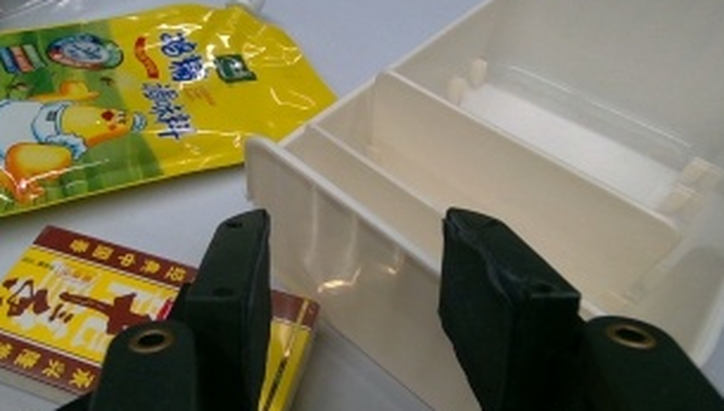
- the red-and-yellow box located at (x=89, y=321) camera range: 177 mm.
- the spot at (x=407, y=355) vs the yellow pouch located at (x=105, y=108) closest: The spot at (x=407, y=355).
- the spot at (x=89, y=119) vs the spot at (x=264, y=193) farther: The spot at (x=89, y=119).
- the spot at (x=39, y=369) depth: 165 mm.
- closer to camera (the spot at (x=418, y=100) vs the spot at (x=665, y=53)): The spot at (x=418, y=100).
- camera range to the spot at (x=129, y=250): 199 mm.
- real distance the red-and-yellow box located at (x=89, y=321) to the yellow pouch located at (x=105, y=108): 127 mm.
